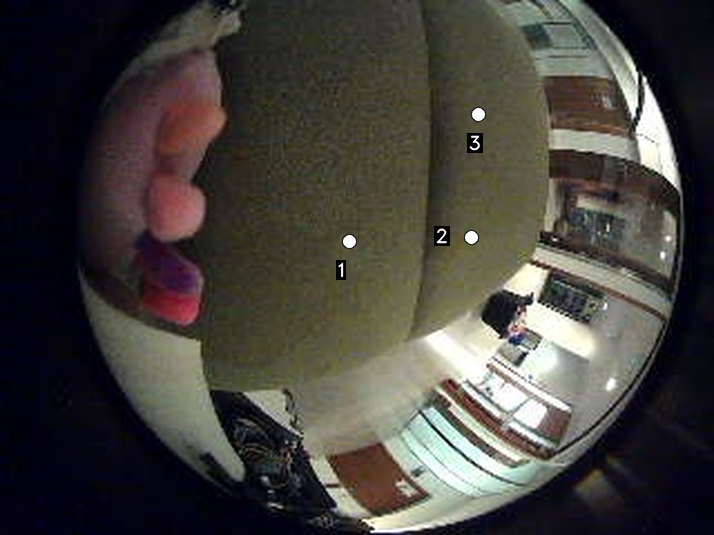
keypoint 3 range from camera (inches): 5.3
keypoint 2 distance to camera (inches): 6.7
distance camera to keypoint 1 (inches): 4.1
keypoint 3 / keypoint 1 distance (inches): 7.1
